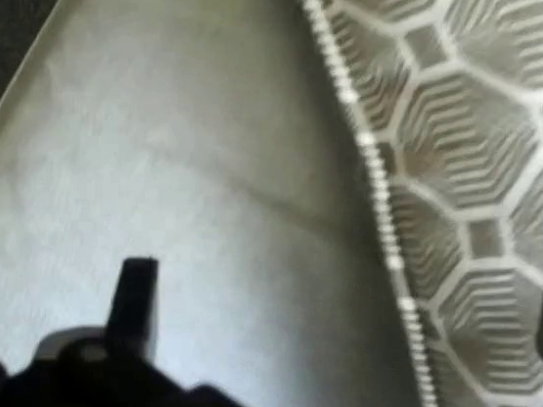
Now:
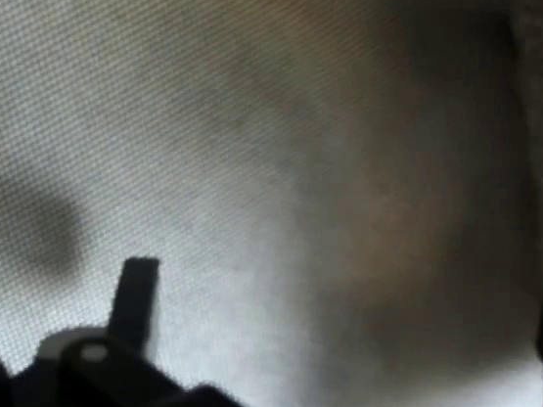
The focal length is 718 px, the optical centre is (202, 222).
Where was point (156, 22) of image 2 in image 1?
[228, 230]
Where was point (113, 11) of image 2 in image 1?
[209, 224]
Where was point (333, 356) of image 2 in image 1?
out of view
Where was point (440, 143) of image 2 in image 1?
[389, 303]
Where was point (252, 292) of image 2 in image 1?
[274, 372]
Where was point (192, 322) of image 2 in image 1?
[238, 383]
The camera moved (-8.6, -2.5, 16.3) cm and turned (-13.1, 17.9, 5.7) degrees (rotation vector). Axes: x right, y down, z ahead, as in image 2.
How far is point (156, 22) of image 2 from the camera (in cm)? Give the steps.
In image 1: (228, 230)
Lens distortion: small
With the camera's turn undone = (228, 230) rotated by (13.1, -17.9, -5.7) degrees = (-12, 68)
Parallax in x = -12 - 156 = -168 px
Pixels from centre = -12 - 202 = -214 px
Depth = (focal length * move right - pixels from centre * move ahead) / parallax = (718 * (-8.6) - (-214) * 16.3) / (-168) = (-6174.8 - (-3488.2)) / (-168) = -2686.6 / (-168) = 16.0 cm
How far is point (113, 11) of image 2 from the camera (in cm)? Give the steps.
In image 1: (209, 224)
Lens distortion: small
With the camera's turn undone = (209, 224) rotated by (13.1, -17.9, -5.7) degrees = (-34, 63)
Parallax in x = -34 - 113 = -147 px
Pixels from centre = -34 - 202 = -236 px
Depth = (focal length * move right - pixels from centre * move ahead) / parallax = (718 * (-8.6) - (-236) * 16.3) / (-147) = (-6174.8 - (-3846.8)) / (-147) = -2328 / (-147) = 15.8 cm
